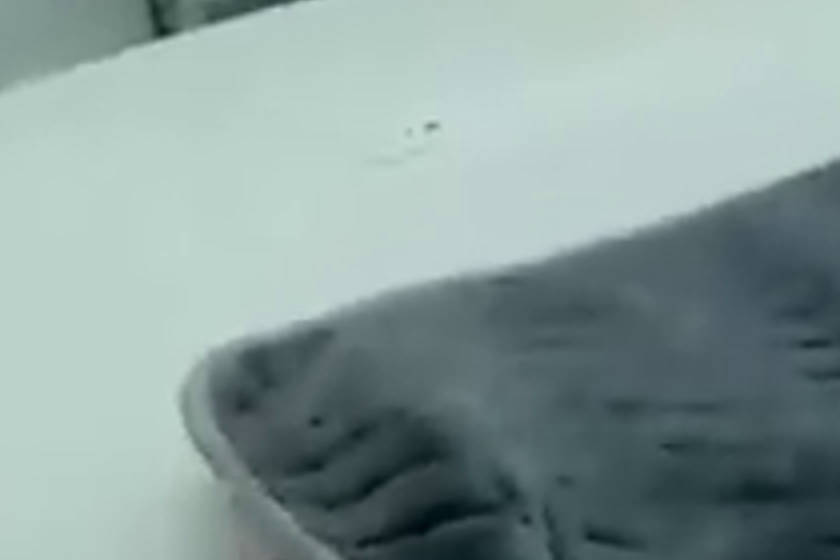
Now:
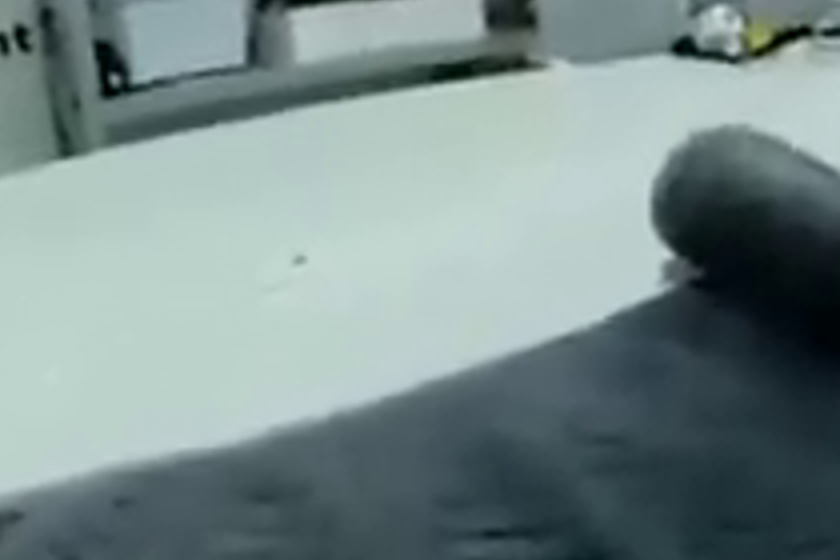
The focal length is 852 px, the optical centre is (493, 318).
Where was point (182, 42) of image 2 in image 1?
out of view
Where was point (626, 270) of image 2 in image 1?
[794, 137]
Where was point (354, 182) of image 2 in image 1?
[485, 45]
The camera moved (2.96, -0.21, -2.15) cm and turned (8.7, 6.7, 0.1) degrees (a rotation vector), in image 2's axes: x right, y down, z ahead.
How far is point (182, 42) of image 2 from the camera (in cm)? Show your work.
In image 1: out of view, so can't triangulate
Estimated depth ~ 212.8 cm
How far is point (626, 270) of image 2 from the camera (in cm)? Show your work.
In image 1: (794, 137)
Lens distortion: too large to triangulate
Estimated depth ~ 41.3 cm
